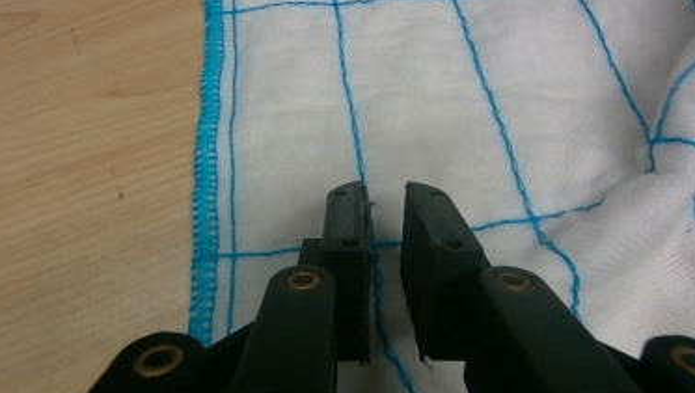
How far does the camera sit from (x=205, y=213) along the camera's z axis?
117 mm

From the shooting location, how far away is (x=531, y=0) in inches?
6.23

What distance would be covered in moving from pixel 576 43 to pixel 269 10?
115 mm

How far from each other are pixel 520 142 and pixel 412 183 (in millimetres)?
51

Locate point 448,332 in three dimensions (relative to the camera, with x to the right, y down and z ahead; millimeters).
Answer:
(19, 26, 76)

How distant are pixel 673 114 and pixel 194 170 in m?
0.15

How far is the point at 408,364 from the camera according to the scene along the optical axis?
0.10m

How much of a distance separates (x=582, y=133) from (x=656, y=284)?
5.0 cm

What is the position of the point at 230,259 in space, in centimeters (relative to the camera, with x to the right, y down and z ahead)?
(-3.2, 1.7, 11.0)

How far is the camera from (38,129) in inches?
5.11

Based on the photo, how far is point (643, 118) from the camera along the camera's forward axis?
0.437ft

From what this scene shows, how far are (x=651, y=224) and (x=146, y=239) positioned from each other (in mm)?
144

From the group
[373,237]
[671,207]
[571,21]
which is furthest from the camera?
[571,21]

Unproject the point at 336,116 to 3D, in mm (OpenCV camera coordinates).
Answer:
(-4, -26, 132)

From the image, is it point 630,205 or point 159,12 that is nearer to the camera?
point 630,205

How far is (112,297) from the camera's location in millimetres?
106

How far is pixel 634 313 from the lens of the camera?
10.5 cm

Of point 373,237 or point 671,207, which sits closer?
point 373,237

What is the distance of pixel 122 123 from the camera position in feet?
0.43

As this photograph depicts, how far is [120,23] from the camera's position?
5.97 inches

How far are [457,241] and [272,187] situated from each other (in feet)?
0.21

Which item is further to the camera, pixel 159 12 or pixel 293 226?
pixel 159 12

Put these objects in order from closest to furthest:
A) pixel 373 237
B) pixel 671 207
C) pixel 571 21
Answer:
pixel 373 237
pixel 671 207
pixel 571 21
